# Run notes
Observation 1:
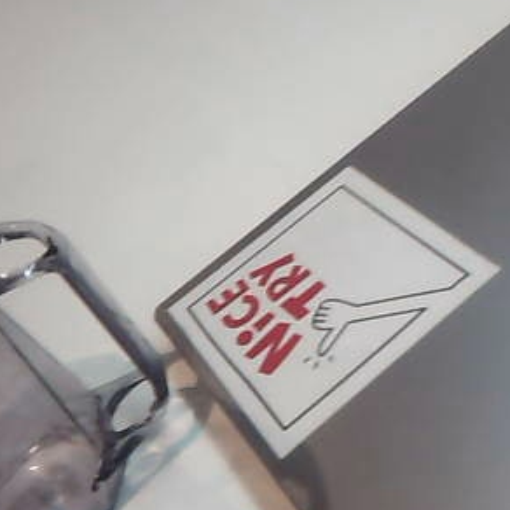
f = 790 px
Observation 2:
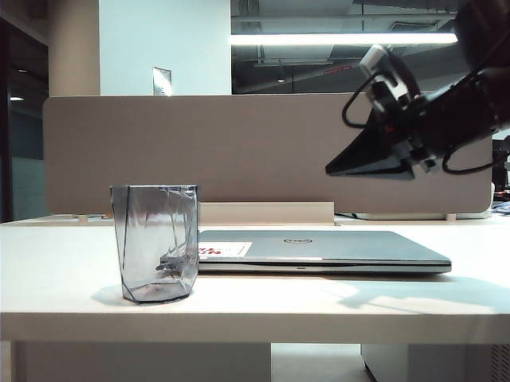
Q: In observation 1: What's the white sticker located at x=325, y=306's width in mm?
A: 92 millimeters.
